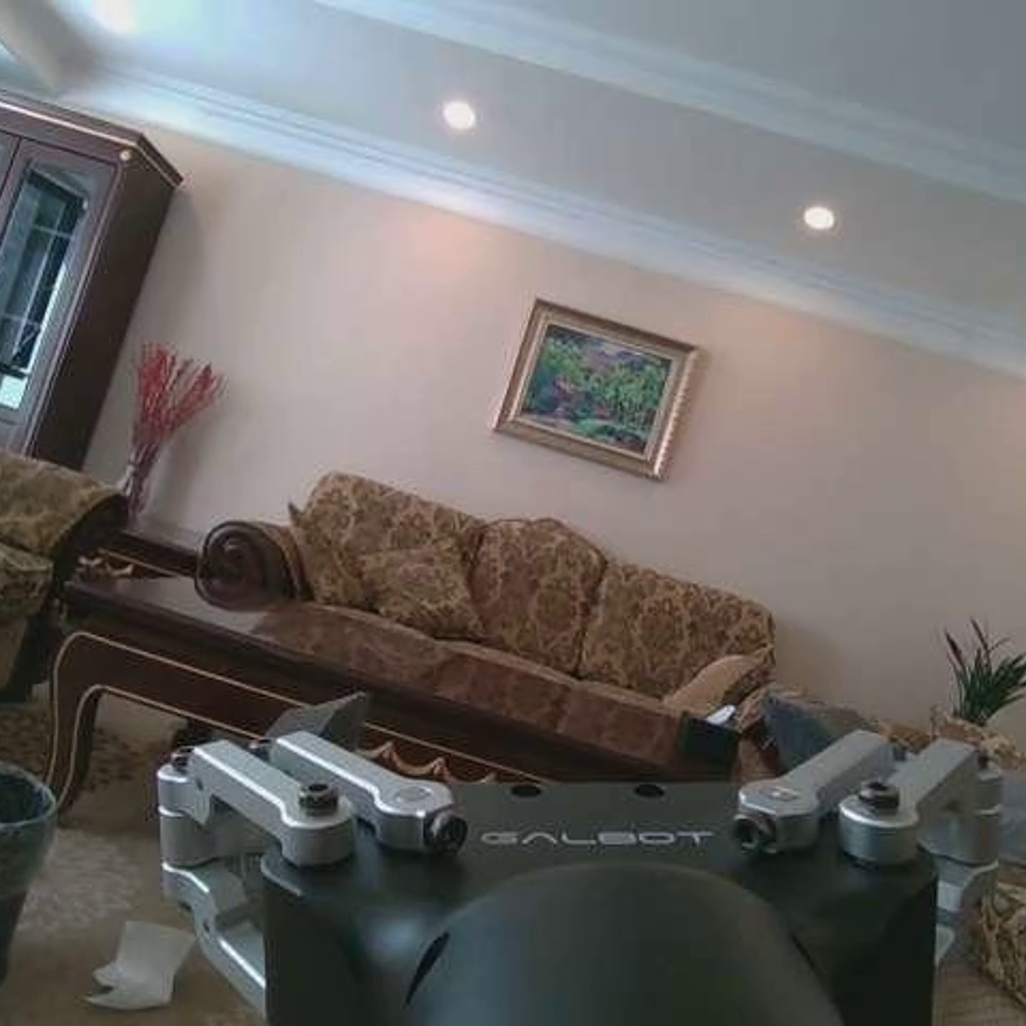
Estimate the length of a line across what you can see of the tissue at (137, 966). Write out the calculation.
Physical size ≈ 9.7 cm
Opposite edges: (115, 956), (173, 982)
Apparent size = sqrt((173 - 115)^2 + (982 - 956)^2) = 64 px
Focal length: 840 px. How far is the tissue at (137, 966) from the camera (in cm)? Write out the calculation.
Depth = focal length * physical size / apparent size = 840 * 9.7 / 64 = 127.3 cm
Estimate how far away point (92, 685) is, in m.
1.699
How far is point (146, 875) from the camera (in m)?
1.567
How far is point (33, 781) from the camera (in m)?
1.292
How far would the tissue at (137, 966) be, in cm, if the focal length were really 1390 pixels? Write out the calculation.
Depth = focal length * physical size / apparent size = 1390 * 9.7 / 64 = 210.7 cm
